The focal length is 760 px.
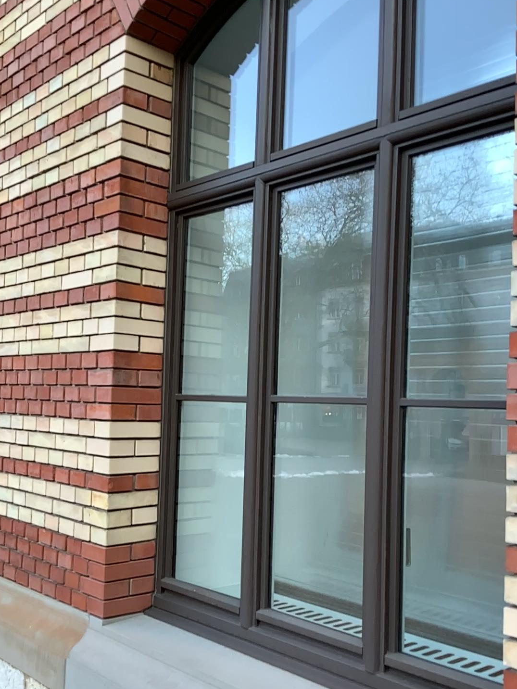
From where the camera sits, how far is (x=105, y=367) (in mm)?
3106

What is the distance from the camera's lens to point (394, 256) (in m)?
2.33

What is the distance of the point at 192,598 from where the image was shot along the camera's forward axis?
3.02 m

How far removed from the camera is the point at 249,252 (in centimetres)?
281

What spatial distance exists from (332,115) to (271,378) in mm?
1432

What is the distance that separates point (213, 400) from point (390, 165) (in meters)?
1.45

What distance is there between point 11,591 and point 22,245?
1.65 m

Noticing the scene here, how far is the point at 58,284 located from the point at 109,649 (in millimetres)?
1583

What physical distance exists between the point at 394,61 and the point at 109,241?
1377 millimetres

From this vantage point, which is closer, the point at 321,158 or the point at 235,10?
the point at 321,158

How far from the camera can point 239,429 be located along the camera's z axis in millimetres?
3463

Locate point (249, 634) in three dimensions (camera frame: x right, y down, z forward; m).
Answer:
(-0.03, 1.02, 2.64)

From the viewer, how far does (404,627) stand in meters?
2.61

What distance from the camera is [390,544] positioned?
7.52ft

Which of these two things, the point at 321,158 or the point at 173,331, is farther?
the point at 173,331

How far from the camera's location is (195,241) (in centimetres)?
346

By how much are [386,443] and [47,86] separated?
2465mm

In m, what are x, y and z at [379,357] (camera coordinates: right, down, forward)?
(0.37, 0.04, 2.35)

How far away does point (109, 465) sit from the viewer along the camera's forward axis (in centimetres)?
305

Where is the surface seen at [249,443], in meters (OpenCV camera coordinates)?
(-0.03, 0.36, 2.74)
